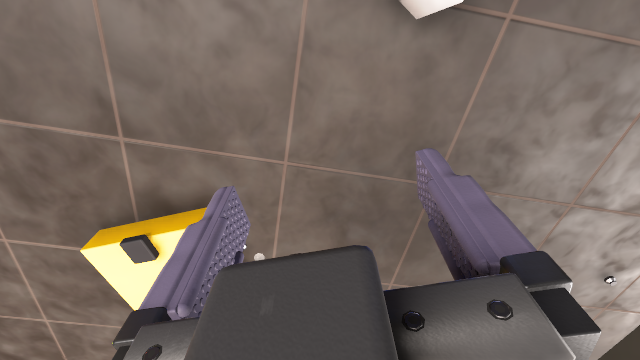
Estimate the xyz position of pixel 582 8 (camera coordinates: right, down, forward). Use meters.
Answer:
(0.205, -0.134, 0.229)

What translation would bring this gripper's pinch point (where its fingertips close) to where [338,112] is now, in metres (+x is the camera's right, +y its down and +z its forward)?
(0.013, -0.068, 0.113)

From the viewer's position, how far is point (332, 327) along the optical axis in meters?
0.042

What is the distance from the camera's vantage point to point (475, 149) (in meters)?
0.291

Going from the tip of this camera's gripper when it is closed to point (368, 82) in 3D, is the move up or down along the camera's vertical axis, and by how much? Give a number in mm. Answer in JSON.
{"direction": "up", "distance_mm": 91}

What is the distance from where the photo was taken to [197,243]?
0.118 metres

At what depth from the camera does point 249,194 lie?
318mm

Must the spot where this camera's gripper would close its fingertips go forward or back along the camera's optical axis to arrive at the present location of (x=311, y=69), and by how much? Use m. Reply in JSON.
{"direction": "forward", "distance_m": 0.093}

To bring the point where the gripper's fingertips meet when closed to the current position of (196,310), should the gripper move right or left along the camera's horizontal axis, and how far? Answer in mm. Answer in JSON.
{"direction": "left", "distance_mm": 47}

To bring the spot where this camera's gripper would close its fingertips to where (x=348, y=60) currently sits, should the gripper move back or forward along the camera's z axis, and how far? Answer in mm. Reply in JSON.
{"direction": "forward", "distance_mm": 90}

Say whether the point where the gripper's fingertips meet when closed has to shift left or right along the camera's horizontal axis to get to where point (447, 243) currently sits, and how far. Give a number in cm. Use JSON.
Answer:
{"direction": "right", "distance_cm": 4.8}

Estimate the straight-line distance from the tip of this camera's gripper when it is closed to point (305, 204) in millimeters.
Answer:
170

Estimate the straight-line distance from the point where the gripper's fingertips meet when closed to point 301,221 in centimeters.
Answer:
18.6

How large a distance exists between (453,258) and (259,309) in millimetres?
90

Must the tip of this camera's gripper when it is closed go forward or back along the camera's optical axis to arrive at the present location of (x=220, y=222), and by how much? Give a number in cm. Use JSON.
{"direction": "back", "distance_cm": 2.8}

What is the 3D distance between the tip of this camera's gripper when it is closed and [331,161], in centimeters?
14.2

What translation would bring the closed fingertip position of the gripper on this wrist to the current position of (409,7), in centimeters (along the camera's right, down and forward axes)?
(5.7, -12.3, 4.1)

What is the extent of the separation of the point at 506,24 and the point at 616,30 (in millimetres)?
91

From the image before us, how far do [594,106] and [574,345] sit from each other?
30.2 cm

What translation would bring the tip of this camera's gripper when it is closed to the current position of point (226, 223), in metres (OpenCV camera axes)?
(-0.046, 0.014, -0.026)
